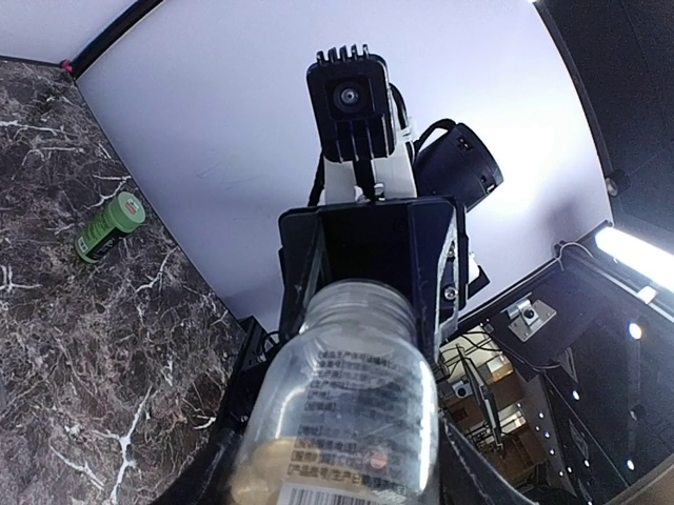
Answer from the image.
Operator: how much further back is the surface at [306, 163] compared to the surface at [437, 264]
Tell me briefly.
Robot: Around 57.6cm, I think.
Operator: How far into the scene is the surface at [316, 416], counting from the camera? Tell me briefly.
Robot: Roughly 7.0cm.
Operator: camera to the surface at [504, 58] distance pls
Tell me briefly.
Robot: Around 63.4cm.
